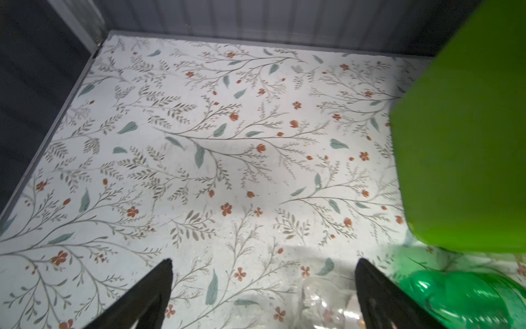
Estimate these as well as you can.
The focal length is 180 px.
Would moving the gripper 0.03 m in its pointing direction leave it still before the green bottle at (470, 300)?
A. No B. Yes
B
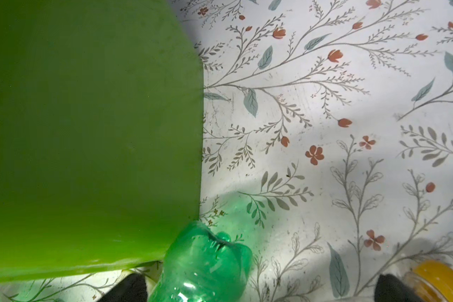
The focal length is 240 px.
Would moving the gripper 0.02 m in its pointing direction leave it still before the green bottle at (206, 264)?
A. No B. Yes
B
